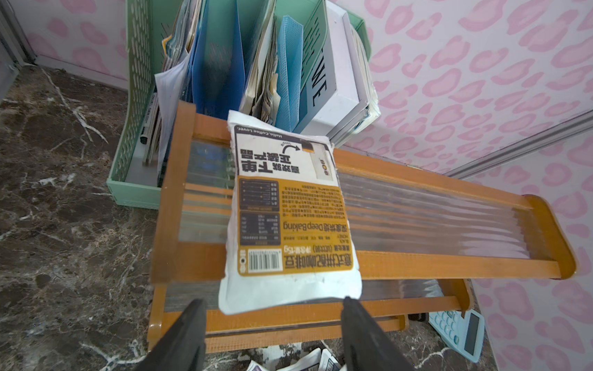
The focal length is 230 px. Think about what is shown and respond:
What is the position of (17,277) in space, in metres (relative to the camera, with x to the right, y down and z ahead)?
(-0.368, 0.114, 0.275)

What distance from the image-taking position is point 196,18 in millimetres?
229

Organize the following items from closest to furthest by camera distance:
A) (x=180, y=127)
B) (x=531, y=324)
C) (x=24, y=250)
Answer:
(x=180, y=127) → (x=24, y=250) → (x=531, y=324)

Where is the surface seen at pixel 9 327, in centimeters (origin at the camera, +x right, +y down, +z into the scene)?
(-35.7, 16.5, 25.9)

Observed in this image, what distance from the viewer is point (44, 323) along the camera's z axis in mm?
275

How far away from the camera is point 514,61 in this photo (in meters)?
0.50

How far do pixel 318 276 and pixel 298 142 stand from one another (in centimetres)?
9.0

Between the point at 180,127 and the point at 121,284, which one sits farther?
the point at 121,284

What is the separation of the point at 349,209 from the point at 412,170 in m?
0.11

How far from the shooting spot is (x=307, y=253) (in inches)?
5.71

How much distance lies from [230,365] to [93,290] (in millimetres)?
230

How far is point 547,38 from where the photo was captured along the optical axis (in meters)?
0.46

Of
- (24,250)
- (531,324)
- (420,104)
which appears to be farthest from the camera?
(531,324)

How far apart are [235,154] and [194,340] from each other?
0.10 meters

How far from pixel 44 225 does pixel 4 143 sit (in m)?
0.14

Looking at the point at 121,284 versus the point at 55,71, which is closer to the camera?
the point at 121,284

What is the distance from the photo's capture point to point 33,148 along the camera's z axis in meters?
0.33

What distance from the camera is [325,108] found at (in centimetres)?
31.3

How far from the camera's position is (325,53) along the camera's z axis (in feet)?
1.07

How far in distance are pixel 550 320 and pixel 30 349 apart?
3.469 feet

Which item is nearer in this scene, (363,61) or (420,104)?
(363,61)

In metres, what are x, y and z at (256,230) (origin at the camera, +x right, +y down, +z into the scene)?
(-0.024, 0.024, 0.133)

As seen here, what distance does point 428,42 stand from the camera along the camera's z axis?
45.1 centimetres
